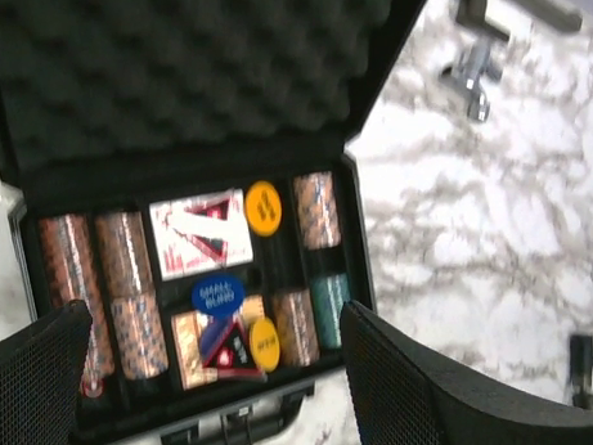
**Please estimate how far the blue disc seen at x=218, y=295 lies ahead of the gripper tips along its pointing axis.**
18.4 centimetres.

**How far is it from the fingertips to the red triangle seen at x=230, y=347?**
31.8 centimetres.

